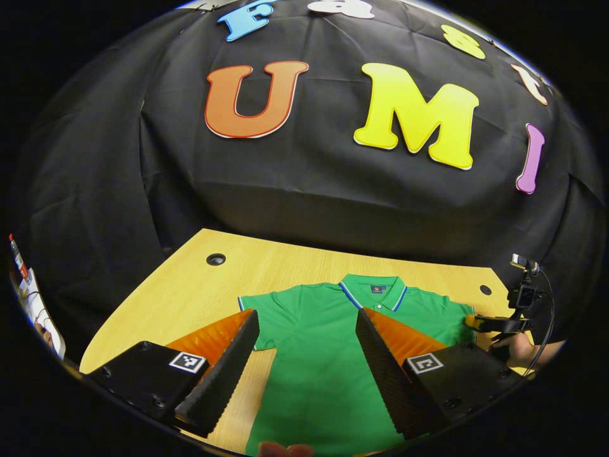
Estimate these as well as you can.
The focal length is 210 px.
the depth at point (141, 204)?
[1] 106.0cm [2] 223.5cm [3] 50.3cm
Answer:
[3] 50.3cm
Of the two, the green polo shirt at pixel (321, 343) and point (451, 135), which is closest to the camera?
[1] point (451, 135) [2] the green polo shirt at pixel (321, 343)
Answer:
[2] the green polo shirt at pixel (321, 343)
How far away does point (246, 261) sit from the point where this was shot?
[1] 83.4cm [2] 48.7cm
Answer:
[2] 48.7cm
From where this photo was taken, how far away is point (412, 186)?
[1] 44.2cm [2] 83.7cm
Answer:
[1] 44.2cm
